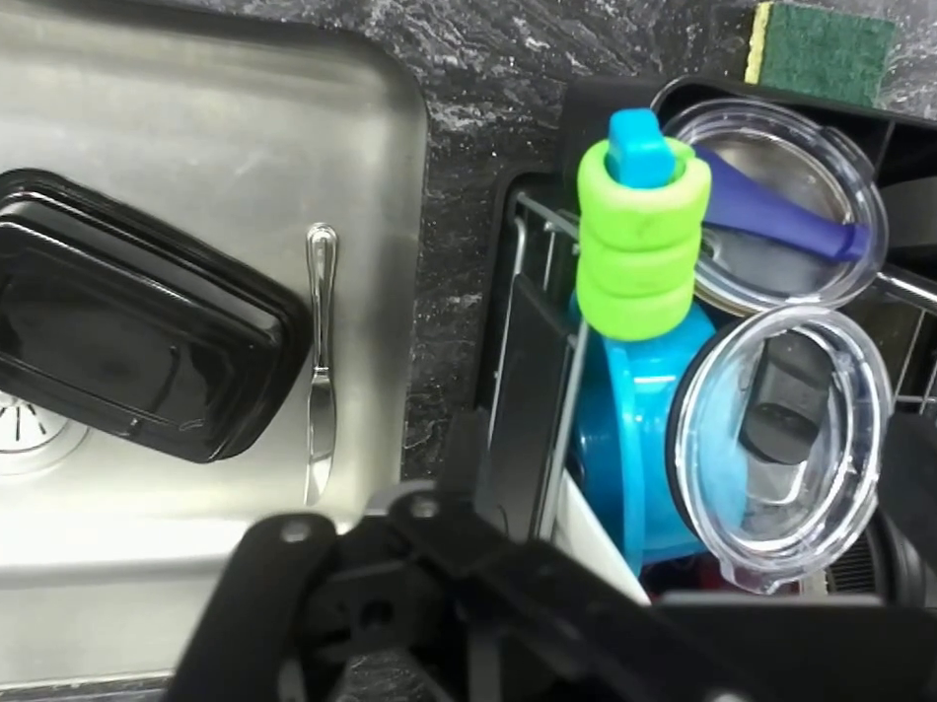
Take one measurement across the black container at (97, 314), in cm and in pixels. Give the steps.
True span: about 14.6 cm
Edge pixels: (76, 420), (162, 222)
Apparent span = sqrt((162 - 76)^2 + (420 - 222)^2) = 216 px
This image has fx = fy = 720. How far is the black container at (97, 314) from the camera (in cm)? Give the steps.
Depth = focal length * true span / apparent span = 720 * 14.6 / 216 = 48.7 cm
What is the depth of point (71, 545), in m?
0.562
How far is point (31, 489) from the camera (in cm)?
54.5
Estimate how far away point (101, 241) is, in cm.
44.7
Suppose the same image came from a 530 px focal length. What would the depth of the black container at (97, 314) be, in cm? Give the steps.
Depth = focal length * true span / apparent span = 530 * 14.6 / 216 = 35.8 cm
